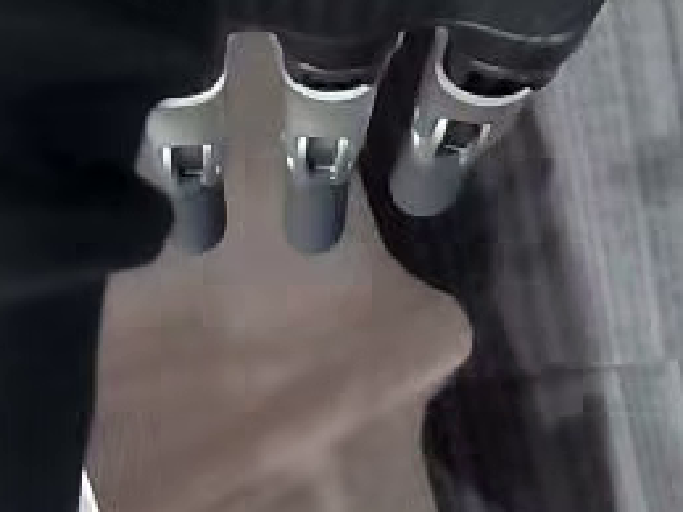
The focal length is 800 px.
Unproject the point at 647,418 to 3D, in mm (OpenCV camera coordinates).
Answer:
(239, 130, 656)

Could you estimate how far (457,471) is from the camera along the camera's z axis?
0.736 metres

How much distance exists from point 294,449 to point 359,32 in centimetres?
26.7

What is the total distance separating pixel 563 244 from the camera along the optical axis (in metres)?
0.661

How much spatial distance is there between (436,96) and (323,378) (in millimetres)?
244

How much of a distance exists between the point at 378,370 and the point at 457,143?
0.260 m

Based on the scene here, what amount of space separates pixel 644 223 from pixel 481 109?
0.532 metres

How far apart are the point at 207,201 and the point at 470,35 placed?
2.28 inches

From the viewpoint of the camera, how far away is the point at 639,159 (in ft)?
2.062

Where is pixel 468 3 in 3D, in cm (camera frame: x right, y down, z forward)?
(1.2, -2.5, 9.0)

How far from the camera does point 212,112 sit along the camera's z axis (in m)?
0.133

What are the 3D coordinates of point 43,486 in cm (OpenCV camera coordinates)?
(-2.4, 1.9, 6.1)

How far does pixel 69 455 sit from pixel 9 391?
11mm

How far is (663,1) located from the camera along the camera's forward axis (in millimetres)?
608

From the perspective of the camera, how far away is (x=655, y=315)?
64.0 cm

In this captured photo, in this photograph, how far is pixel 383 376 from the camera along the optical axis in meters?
0.407

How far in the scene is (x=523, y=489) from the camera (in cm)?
71.0

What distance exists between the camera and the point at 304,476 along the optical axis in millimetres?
336
